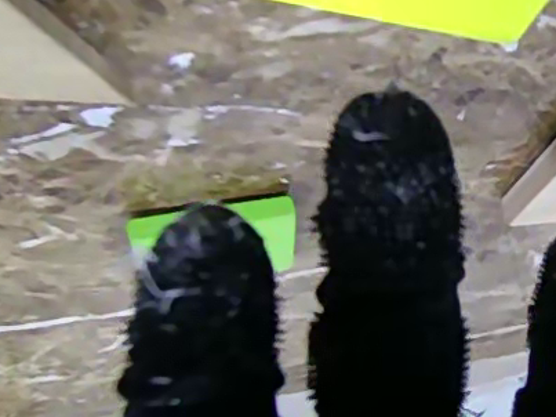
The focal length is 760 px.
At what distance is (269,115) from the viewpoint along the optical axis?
0.227 meters

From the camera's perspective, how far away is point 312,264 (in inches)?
12.83

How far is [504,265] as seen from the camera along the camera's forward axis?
365 mm

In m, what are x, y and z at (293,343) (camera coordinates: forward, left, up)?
(0.415, -0.010, -0.072)

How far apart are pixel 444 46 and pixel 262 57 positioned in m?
0.048

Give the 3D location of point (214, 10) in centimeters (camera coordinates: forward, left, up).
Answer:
(18.8, 1.3, 4.5)

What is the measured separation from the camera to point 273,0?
186mm

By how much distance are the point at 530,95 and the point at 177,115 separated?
0.106 meters

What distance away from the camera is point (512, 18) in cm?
19.6

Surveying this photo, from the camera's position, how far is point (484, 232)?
324mm

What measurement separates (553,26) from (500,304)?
246 millimetres

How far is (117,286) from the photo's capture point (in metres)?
0.316

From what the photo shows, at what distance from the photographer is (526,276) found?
0.382 metres

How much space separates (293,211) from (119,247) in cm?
6.0

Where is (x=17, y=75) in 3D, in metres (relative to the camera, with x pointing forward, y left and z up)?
(0.195, 0.054, 0.029)

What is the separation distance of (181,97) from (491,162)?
11.6cm

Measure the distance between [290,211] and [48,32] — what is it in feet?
0.372

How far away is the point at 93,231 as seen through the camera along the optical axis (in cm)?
27.5
